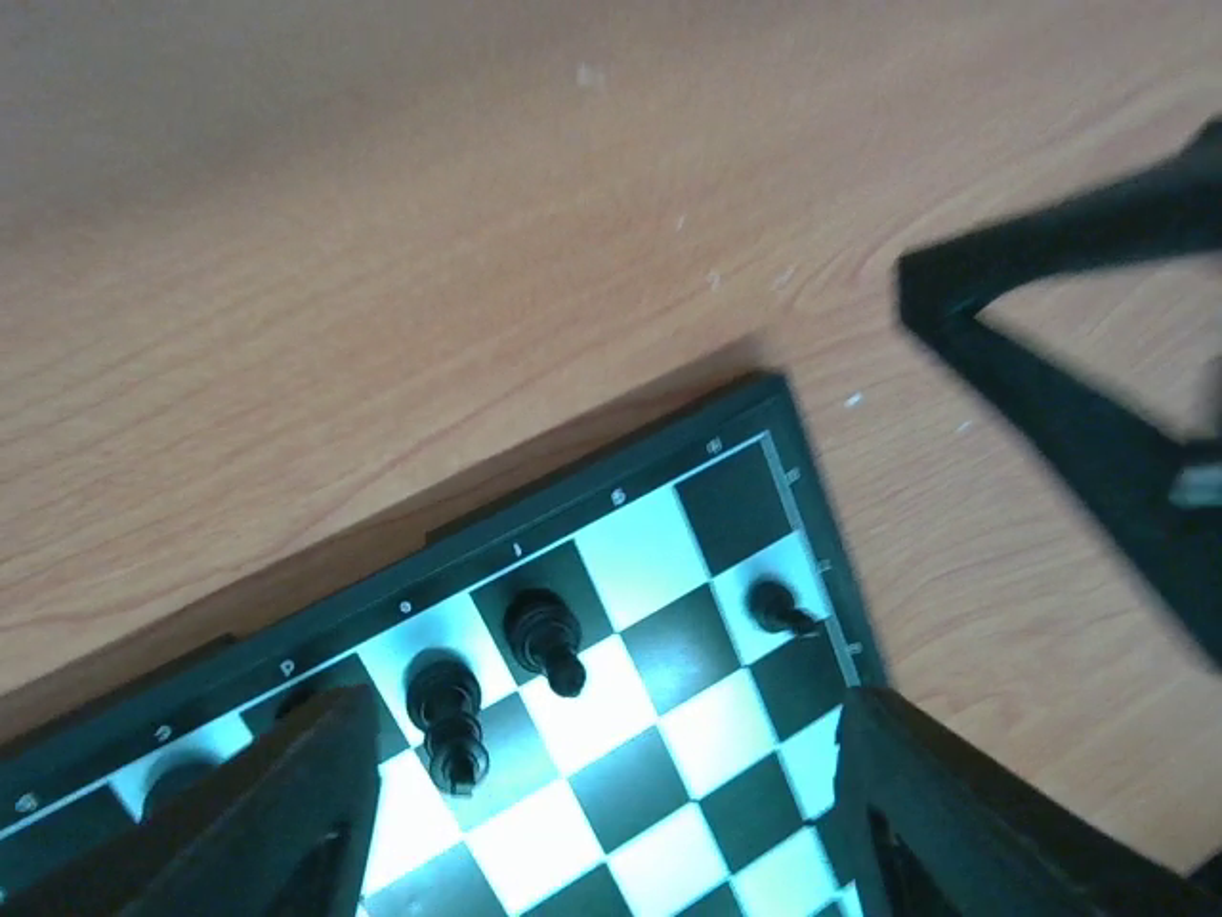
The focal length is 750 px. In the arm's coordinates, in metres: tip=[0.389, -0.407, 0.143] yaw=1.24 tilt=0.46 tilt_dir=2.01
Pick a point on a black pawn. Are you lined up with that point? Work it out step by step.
Black pawn: at (541, 625)
Going straight down, the gripper lands at: (470, 548)
Gap right in the picture: about 0.016 m
Gap up in the picture: about -0.020 m
Picture right, in the arm's axes = (cos(yaw), sin(yaw)) = (cos(1.24), sin(1.24)) = (0.325, 0.946)
Picture up, in the arm's axes = (-sin(yaw), cos(yaw)) = (-0.946, 0.325)
Move = gap right * picture right + gap up * picture up = 0.016 * (0.325, 0.946) + (-0.020) * (-0.946, 0.325) = (0.024, 0.009) m
Goal = tip + move = (0.389, -0.407) + (0.024, 0.009) = (0.413, -0.398) m
Length of the move = sqrt(0.024^2 + 0.009^2) = 0.026 m
Lined up (within 0.02 m)? 0.026 >= 0.02, so no
